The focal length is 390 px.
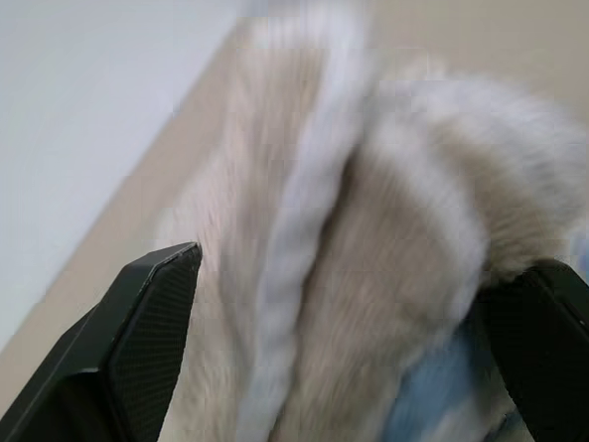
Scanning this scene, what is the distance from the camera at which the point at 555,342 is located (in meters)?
0.070

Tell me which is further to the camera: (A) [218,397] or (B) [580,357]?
(A) [218,397]

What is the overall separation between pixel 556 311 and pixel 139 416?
7.6 centimetres

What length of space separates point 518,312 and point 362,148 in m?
0.045

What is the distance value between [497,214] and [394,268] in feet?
0.074

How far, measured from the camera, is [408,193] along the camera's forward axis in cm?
7.5

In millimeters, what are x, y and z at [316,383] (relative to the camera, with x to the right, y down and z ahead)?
(5, 35, 83)

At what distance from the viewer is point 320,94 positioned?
76mm

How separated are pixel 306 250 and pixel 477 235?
3.4cm

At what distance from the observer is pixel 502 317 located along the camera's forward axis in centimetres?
7.9

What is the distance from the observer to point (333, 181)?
0.259 feet

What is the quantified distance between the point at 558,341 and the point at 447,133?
0.043 metres

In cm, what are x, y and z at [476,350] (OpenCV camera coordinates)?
(3.9, 2.8, 8.4)

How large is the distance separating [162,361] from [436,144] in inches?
2.66

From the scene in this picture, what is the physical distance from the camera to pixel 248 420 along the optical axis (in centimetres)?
8.6

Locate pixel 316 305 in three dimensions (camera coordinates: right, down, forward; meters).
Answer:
(0.005, 0.018, 0.083)

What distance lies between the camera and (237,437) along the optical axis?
8.8cm

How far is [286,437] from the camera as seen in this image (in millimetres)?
84

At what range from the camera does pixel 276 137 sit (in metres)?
0.085
